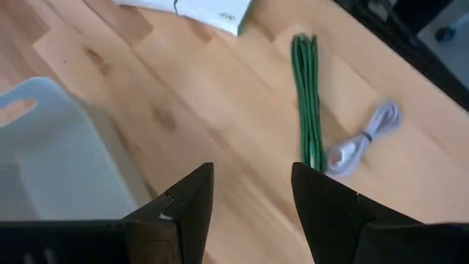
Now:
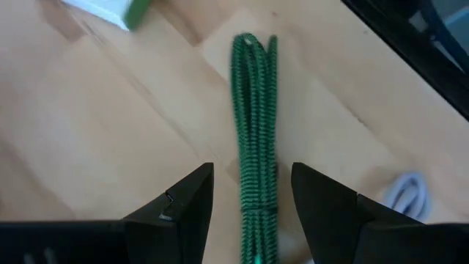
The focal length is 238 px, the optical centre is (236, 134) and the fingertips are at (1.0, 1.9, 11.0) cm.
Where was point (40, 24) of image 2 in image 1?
[189, 34]
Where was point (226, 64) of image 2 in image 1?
[289, 52]
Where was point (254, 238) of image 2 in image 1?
[309, 134]
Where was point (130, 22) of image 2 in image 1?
[238, 31]
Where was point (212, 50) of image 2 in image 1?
[281, 45]
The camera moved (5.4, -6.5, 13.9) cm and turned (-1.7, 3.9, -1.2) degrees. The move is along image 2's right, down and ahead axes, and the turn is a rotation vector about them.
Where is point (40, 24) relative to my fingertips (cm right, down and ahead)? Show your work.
Match in image 1: (189, 34)
Lens distortion: small
Without the rotation = (189, 34) rotated by (1.7, -3.9, 1.2) degrees = (173, 23)
Shift in x = 173 - 40 = 133 px
Pixels from centre = 173 - 236 = -63 px
Depth = (focal length * move right - pixels from centre * move ahead) / shift = (238 * 5.4 - (-63) * 13.9) / 133 = (1285.2 - (-875.7)) / 133 = 2160.9 / 133 = 16.2 cm
Right of the camera: about -13.5 cm
Down from the camera: about -7.6 cm
Offset = (right, down, depth) - fingertips = (-13.5, -7.6, 16.2) - (1.0, 1.9, 11.0) = (-14.5, -9.5, 5.2) cm
If I closed now, would that point be between the fingertips? no
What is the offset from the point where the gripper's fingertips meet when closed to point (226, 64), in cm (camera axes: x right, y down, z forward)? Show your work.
Match in image 1: (289, 52)
Lens distortion: small
Without the rotation = (289, 52) rotated by (1.7, -3.9, 1.2) degrees = (274, 46)
Shift in x = 274 - 226 = 48 px
Pixels from centre = 274 - 236 = 38 px
Depth = (focal length * move right - pixels from centre * move ahead) / shift = (238 * 5.4 - 38 * 13.9) / 48 = (1285.2 - 528.2) / 48 = 757 / 48 = 15.8 cm
Right of the camera = (x - centre x) * depth / focal length = (226 - 236) * 15.8 / 238 = -0.7 cm
Down from the camera = (y - centre y) * depth / focal length = (64 - 134) * 15.8 / 238 = -4.6 cm
Offset = (right, down, depth) - fingertips = (-0.7, -4.6, 15.8) - (1.0, 1.9, 11.0) = (-1.7, -6.5, 4.8) cm
If I closed now, would that point be between the fingertips? no
